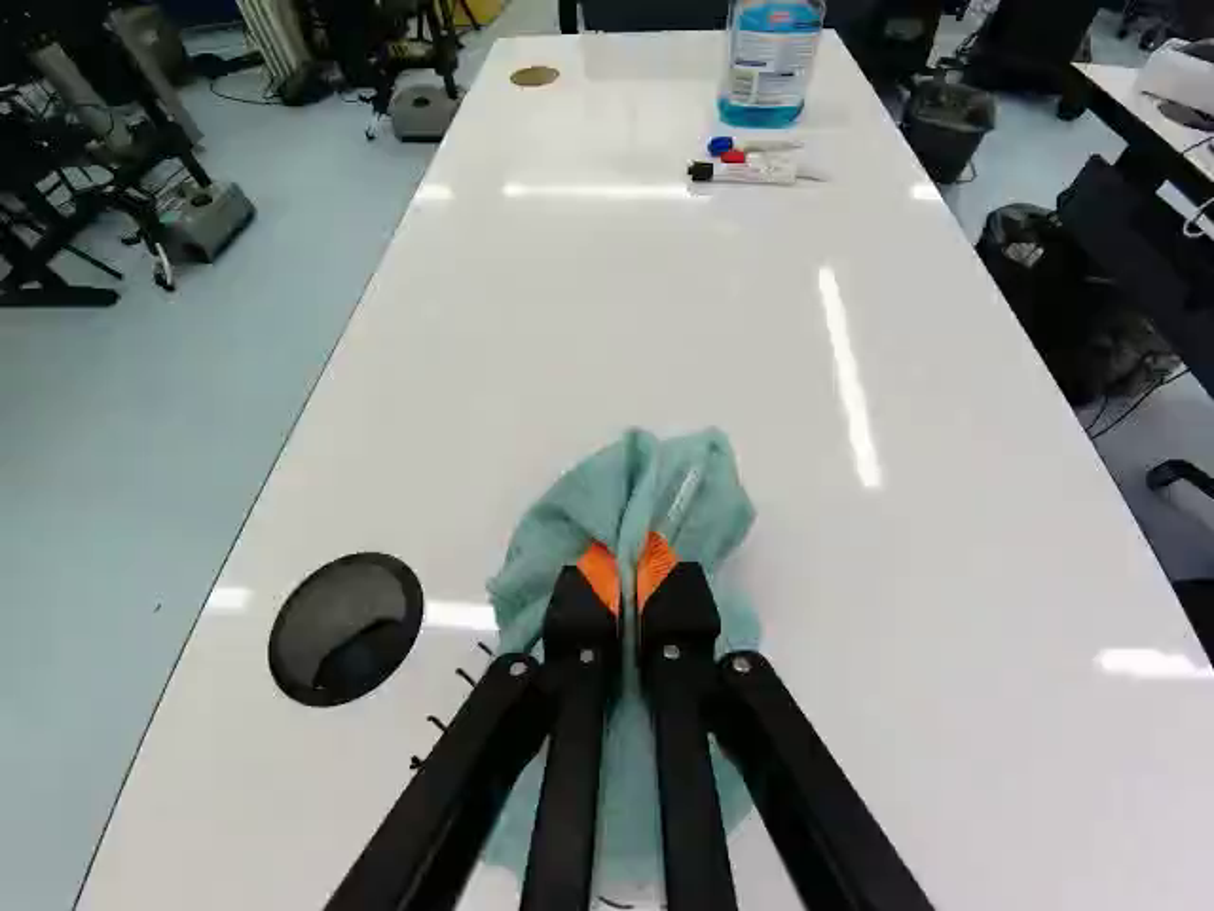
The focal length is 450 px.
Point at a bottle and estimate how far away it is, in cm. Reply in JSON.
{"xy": [772, 33], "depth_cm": 50.8}
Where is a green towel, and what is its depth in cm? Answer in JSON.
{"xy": [642, 484], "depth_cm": 17.3}
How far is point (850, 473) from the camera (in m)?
0.315
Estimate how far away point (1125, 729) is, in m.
0.230
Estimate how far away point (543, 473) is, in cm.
32.0
